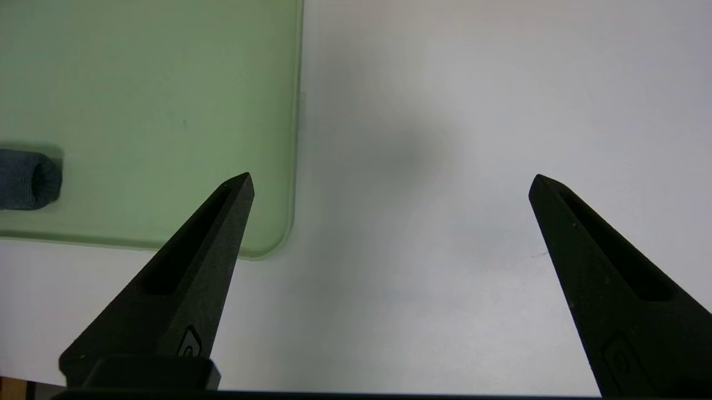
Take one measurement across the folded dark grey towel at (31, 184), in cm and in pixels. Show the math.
Actual size ≈ 5.2 cm
Endpoints: (31, 151), (31, 210)
Size in pixels = 210 - 151 = 59 px
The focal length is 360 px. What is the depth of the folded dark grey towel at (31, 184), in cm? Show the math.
Depth = focal length · actual size / size in pixels = 360 · 5.2 / 59 = 31.7 cm
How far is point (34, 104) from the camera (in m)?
0.352
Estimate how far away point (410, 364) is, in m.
0.285
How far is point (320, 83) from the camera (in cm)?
30.2
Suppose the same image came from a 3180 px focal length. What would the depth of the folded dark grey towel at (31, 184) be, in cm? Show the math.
Depth = focal length · actual size / size in pixels = 3180 · 5.2 / 59 = 280.3 cm
